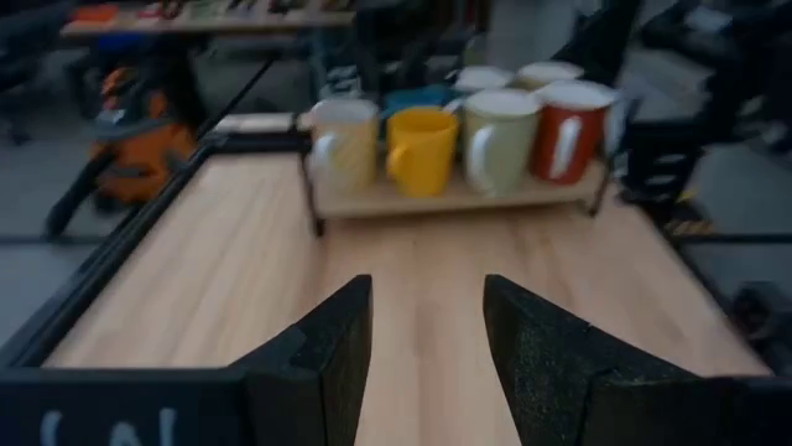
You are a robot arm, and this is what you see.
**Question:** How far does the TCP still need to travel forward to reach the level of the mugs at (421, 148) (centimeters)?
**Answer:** 40.9cm

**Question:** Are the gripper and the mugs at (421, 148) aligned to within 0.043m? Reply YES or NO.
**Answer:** YES

